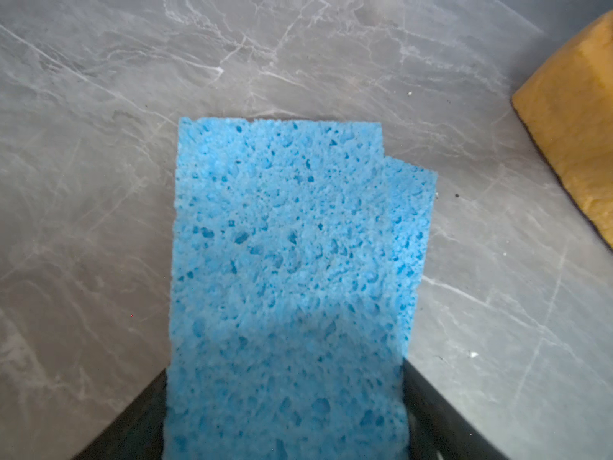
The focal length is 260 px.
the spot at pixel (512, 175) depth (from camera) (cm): 13.7
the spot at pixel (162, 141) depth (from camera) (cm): 12.1
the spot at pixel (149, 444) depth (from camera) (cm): 6.8
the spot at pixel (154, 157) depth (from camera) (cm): 12.0
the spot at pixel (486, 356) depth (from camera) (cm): 12.2
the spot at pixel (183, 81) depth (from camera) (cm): 12.7
